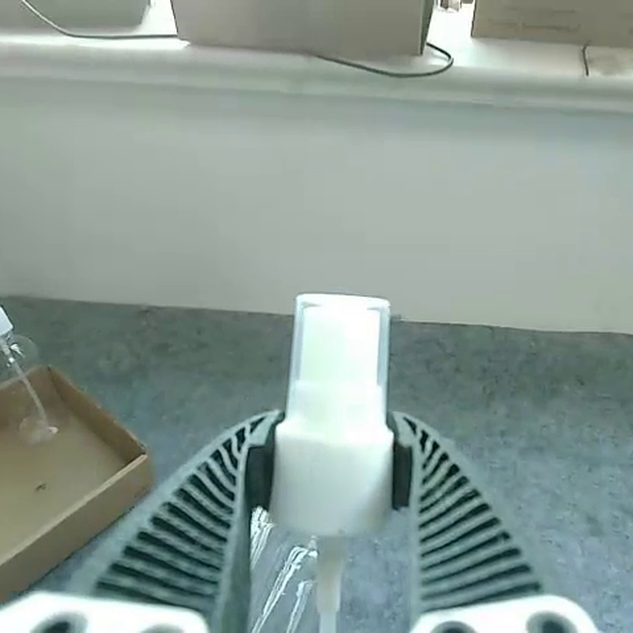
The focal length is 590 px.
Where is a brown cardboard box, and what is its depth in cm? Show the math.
Pixel: (361, 29)
Edges: (178, 29), (426, 29)
Size in the image = 426 - 178 = 248 px
True size ~ 17.2 cm
Distance from the camera = focal length * true size / size in the image = 590 * 17.2 / 248 = 40.9 cm
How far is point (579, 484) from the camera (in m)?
0.461
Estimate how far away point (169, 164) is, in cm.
51.1
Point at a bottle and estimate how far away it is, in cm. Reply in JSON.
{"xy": [9, 355], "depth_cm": 43.6}
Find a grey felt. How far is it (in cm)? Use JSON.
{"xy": [619, 445], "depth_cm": 48.9}
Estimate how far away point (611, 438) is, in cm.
49.3
